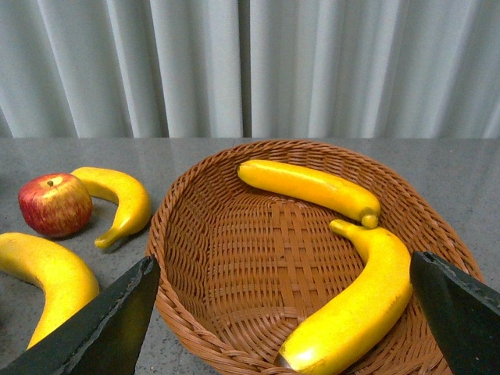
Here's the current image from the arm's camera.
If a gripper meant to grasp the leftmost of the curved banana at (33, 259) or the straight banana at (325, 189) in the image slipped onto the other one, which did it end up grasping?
the straight banana
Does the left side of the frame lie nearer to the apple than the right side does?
yes
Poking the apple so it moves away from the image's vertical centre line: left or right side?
right
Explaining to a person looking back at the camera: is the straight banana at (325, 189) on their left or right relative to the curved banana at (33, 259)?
left
